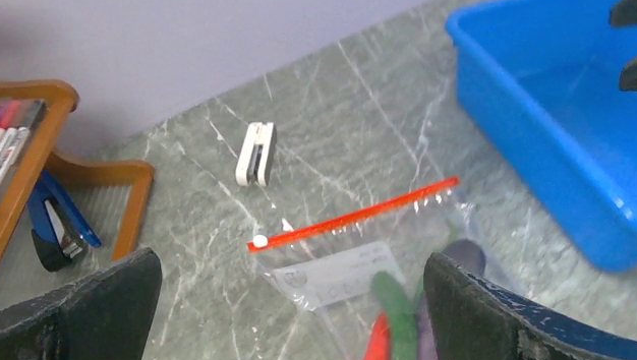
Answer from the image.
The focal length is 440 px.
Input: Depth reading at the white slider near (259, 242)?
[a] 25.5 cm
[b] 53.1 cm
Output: b
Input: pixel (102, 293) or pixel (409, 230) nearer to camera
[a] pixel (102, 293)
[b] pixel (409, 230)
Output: a
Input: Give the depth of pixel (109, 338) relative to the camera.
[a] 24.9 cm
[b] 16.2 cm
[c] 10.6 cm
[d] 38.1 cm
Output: c
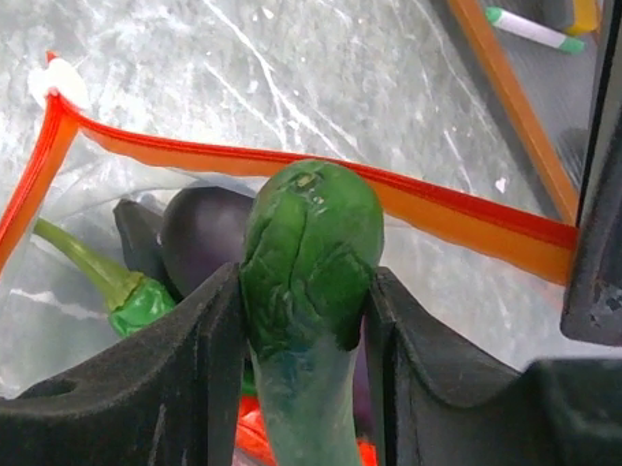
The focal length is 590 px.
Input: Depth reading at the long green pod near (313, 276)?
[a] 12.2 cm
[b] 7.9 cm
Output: a
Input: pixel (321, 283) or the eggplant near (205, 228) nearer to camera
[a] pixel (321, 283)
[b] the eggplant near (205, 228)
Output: a
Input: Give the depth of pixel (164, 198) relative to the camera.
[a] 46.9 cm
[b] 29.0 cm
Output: b
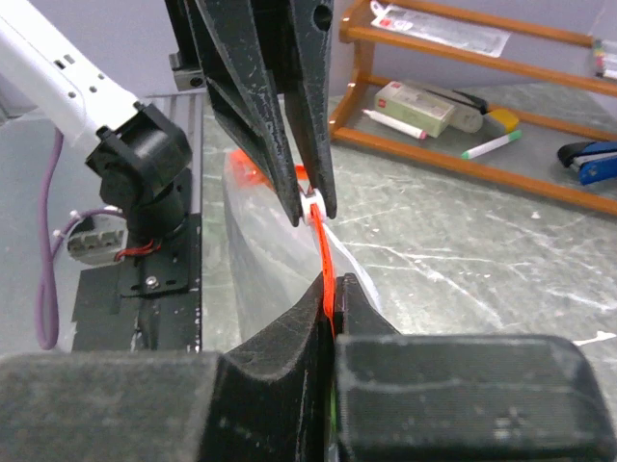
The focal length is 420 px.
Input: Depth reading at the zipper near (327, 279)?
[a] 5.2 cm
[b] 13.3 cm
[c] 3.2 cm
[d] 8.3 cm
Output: b
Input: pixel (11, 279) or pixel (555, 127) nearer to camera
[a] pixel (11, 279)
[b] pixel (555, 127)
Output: a
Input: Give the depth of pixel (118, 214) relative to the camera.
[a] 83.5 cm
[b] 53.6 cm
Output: b
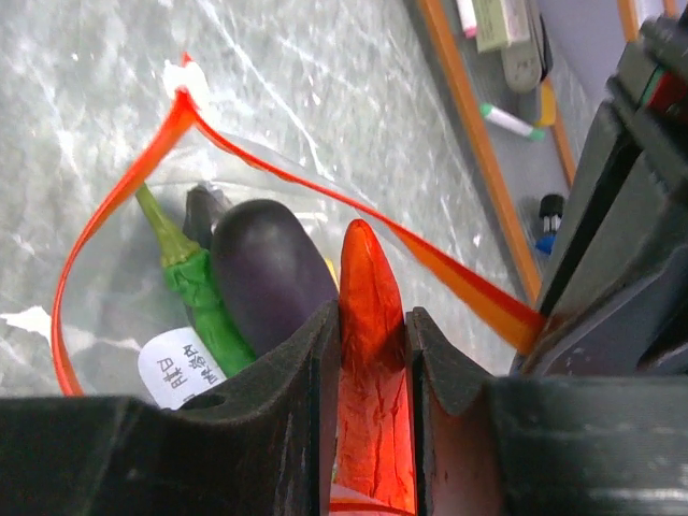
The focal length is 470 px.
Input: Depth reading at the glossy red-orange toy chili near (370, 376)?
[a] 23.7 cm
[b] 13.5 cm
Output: b
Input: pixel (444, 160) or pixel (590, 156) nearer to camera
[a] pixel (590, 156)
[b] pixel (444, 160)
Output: a
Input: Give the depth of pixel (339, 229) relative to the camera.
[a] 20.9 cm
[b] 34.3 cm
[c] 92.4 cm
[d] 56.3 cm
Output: b
